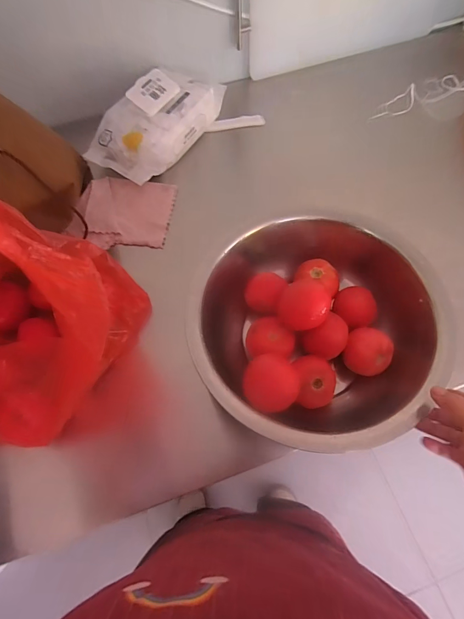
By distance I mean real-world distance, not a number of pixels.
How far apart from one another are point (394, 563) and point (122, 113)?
60.31 inches

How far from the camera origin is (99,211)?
630 mm

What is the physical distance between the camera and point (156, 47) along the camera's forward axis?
716 mm

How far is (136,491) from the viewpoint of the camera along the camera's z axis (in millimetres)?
1035

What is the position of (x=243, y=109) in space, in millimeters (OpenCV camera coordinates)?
(29, -497, 844)

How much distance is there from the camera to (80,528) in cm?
102.1

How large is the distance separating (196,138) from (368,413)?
611 mm

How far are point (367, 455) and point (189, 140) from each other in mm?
1178

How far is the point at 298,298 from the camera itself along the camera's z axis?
46.3 centimetres

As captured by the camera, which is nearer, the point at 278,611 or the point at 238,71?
the point at 278,611

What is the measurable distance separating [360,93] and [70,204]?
0.716 metres

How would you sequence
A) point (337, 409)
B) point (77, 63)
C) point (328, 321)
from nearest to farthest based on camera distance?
point (328, 321)
point (337, 409)
point (77, 63)

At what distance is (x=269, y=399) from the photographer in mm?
414

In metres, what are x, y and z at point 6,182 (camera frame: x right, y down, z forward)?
(-0.269, -0.152, 0.406)

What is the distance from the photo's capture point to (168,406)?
1004 millimetres

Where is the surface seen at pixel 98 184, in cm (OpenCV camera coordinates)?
(-25.7, -24.2, 65.7)

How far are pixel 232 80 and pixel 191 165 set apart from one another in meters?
0.234

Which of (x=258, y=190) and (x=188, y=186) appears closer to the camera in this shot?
(x=188, y=186)

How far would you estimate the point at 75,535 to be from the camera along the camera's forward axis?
3.333 ft

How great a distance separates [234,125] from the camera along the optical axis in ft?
2.469

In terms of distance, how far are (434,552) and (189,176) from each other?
1.319m

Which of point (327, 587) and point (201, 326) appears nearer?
point (327, 587)

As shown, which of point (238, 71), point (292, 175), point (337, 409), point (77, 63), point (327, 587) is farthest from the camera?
point (292, 175)
